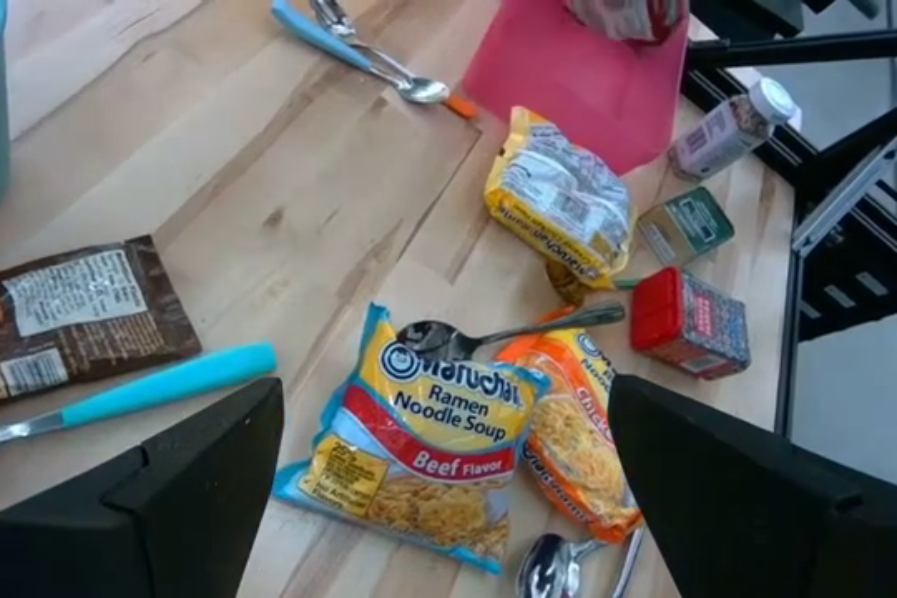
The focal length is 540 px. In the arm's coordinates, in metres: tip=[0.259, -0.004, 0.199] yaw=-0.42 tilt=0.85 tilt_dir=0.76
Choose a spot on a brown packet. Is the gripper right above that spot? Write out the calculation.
Brown packet: pixel (22, 319)
Spot straight below the gripper: (263, 488)
Error right in the picture: about -0.126 m
Error up in the picture: about 0.071 m
Picture right, in the arm's axes = (cos(yaw), sin(yaw)) = (cos(-0.42), sin(-0.42)) = (0.913, -0.408)
Picture up, in the arm's axes = (-sin(yaw), cos(yaw)) = (0.408, 0.913)
Move = error right * picture right + error up * picture up = -0.126 * (0.913, -0.408) + 0.071 * (0.408, 0.913) = (-0.086, 0.116) m
New position = tip + move = (0.259, -0.004) + (-0.086, 0.116) = (0.173, 0.112) m
Length of the move = sqrt((-0.086)^2 + 0.116^2) = 0.144 m
Lined up (within 0.02 m)? 0.144 >= 0.02, so no
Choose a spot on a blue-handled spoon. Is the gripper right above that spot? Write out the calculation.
Blue-handled spoon: pixel (113, 399)
Spot straight below the gripper: (263, 488)
Error right in the picture: about -0.079 m
Error up in the picture: about 0.038 m
Picture right, in the arm's axes = (cos(yaw), sin(yaw)) = (cos(-0.42), sin(-0.42)) = (0.913, -0.408)
Picture up, in the arm's axes = (-sin(yaw), cos(yaw)) = (0.408, 0.913)
Move = error right * picture right + error up * picture up = -0.079 * (0.913, -0.408) + 0.038 * (0.408, 0.913) = (-0.057, 0.067) m
New position = tip + move = (0.259, -0.004) + (-0.057, 0.067) = (0.202, 0.063) m
Length of the move = sqrt((-0.057)^2 + 0.067^2) = 0.088 m
Lined up (within 0.02 m)? 0.088 >= 0.02, so no
